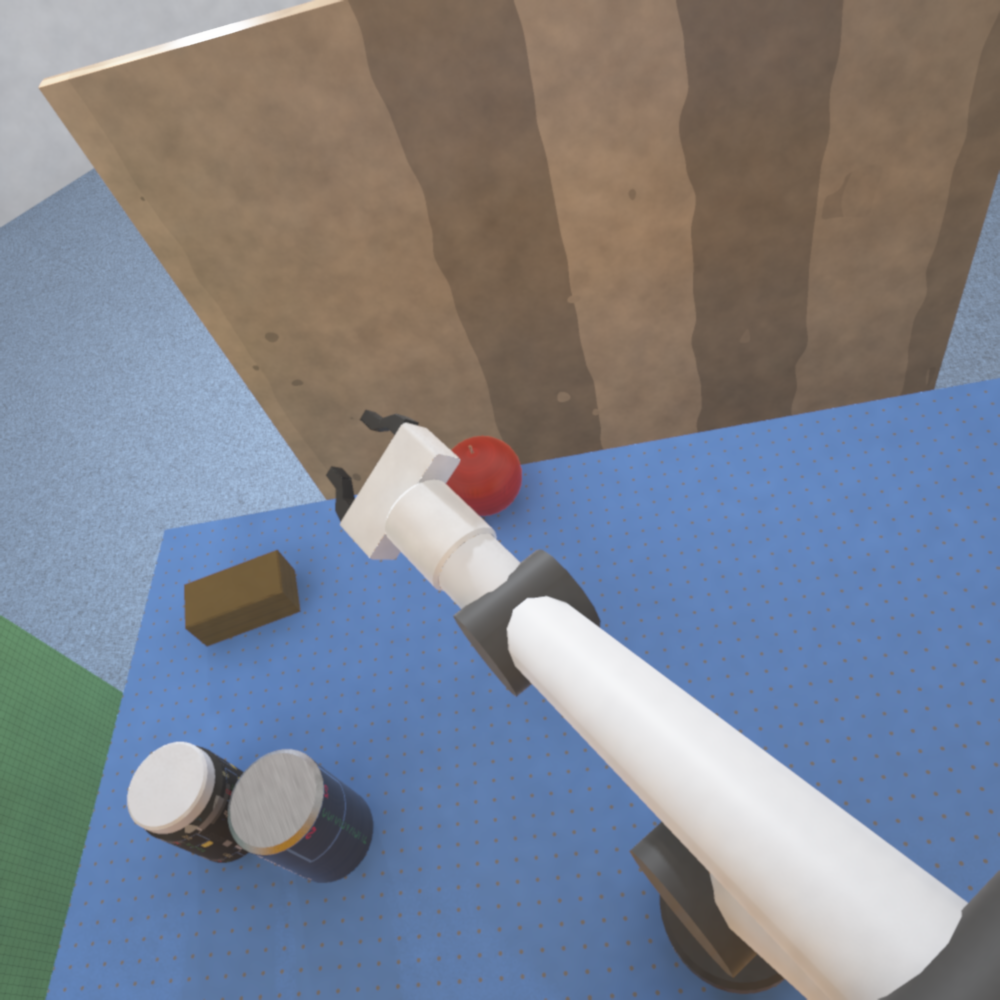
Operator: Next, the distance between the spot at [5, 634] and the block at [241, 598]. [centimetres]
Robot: 52.2 cm
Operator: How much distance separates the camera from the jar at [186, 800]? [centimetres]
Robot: 58.6 cm
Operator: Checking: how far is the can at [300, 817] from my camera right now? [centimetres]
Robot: 55.7 cm
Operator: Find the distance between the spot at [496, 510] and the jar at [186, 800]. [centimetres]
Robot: 36.7 cm
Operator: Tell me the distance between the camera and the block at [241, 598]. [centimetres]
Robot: 76.6 cm
